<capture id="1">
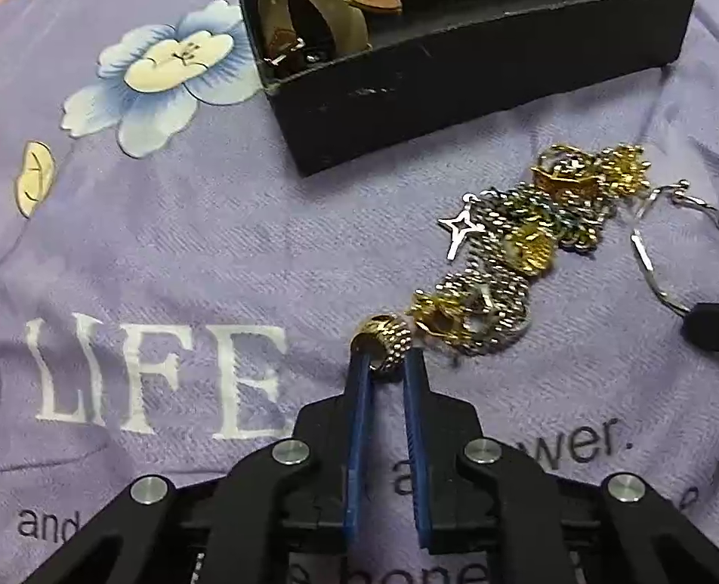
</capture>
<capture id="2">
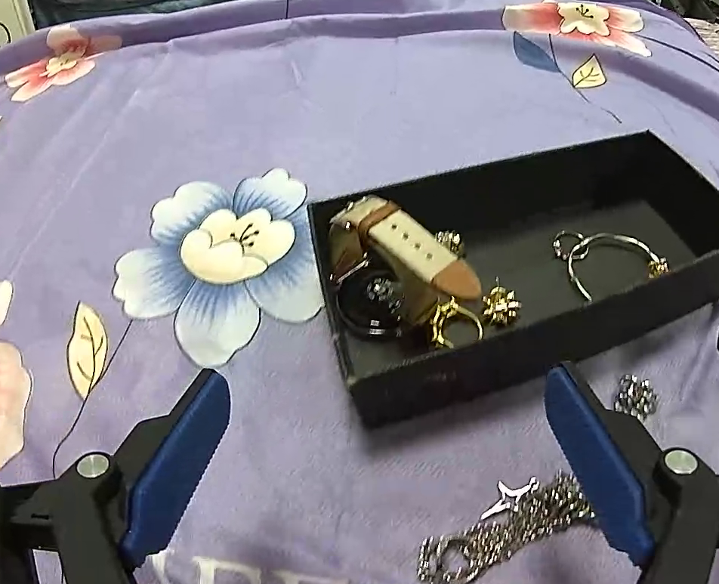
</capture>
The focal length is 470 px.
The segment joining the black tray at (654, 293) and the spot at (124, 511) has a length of 185 mm.
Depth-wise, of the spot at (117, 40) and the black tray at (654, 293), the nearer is the black tray at (654, 293).
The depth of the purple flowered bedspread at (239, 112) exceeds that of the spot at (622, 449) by 261 mm.
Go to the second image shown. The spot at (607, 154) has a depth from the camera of 218 mm.
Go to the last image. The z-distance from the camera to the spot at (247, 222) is 261 mm.
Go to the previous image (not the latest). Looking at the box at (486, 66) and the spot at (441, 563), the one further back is the box at (486, 66).
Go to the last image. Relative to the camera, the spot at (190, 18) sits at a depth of 429 mm.
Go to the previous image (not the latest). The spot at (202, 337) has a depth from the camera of 134 mm.
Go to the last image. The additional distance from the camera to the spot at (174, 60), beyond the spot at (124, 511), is 343 mm.
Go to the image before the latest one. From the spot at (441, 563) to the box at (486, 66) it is 159 mm.
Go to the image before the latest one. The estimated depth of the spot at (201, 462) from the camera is 114 mm.
